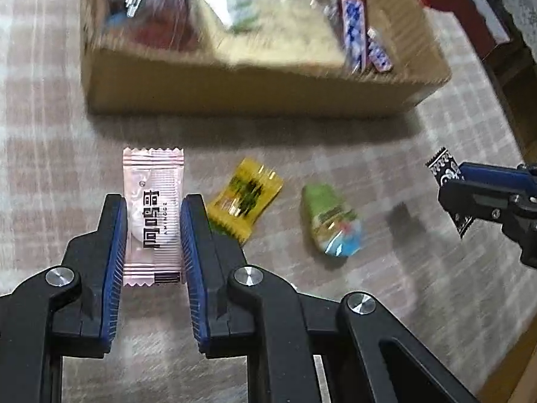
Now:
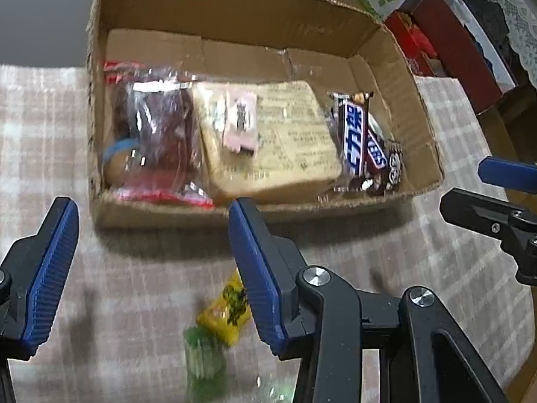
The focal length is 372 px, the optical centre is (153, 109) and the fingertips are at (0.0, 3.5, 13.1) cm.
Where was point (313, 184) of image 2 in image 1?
[316, 65]
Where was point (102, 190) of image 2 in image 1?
[94, 37]
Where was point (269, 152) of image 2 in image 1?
[269, 28]
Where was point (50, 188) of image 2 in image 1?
[39, 73]
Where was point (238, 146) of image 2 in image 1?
[236, 21]
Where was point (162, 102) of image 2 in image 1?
out of view
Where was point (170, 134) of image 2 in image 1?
out of view
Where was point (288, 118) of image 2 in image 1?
[285, 3]
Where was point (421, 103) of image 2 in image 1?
[419, 7]
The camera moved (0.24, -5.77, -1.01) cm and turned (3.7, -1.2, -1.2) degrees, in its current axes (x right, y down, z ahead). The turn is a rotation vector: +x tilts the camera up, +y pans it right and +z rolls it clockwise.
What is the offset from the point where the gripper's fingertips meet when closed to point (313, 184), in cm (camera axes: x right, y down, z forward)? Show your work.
In image 1: (316, 65)
Lens distortion: too large to triangulate
Depth: about 21.7 cm
Right of the camera: about 10.1 cm
Down from the camera: about 4.7 cm
Offset = (right, down, depth) - fingertips = (10.1, 4.7, 21.7) - (0.0, 3.5, 13.1) = (10.1, 1.2, 8.6) cm
Between the fingers? no
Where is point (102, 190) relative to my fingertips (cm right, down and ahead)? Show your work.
In image 1: (94, 37)
Lens distortion: small
With the camera's turn undone = (94, 37) rotated by (-3.7, 1.2, 1.2) degrees = (104, 61)
Disparity in y = 61 - 190 = -129 px
Pixels from centre = 61 - 109 = -48 px
Depth = (focal length * move down - pixels from centre * move ahead) / disparity = (372 * (-5.77) - (-48) * (-1.01)) / (-129) = (-2146.44 - 48.48) / (-129) = -2194.92 / (-129) = 17.0 cm
Right of the camera = (x - centre x) * depth / focal length = (102 - 153) * 17.0 / 372 = -2.3 cm
Down from the camera = (y - centre y) * depth / focal length = (190 - 109) * 17.0 / 372 = 3.7 cm
Offset = (right, down, depth) - fingertips = (-2.3, 3.7, 17.0) - (0.0, 3.5, 13.1) = (-2.3, 0.2, 3.9) cm
Between the fingers? no
